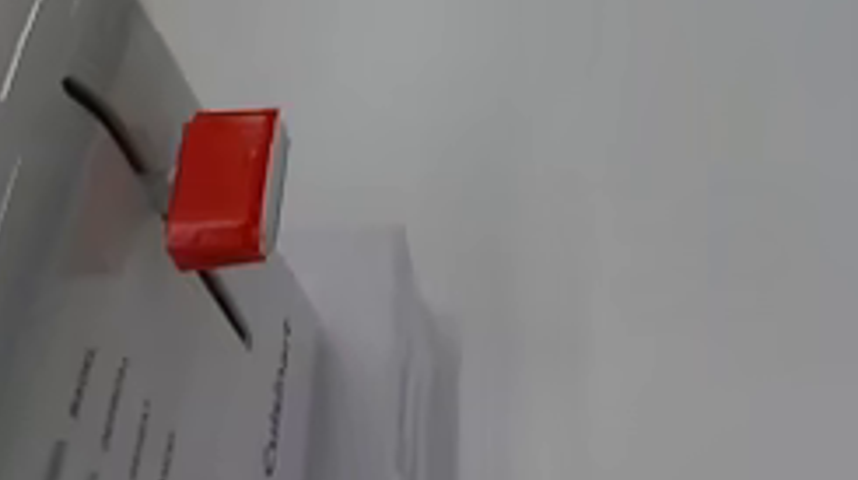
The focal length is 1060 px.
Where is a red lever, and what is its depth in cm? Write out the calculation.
Location: (229, 187)
Edges: (173, 183), (278, 194)
Size in the image = √((278 − 173)² + (194 − 183)²) = 106 px
Physical size ≈ 2.2 cm
Distance from the camera = focal length × physical size / size in the image = 1060 × 2.2 / 106 = 22.0 cm
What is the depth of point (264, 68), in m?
0.517
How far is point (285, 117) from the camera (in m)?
0.495
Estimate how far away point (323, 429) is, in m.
0.325
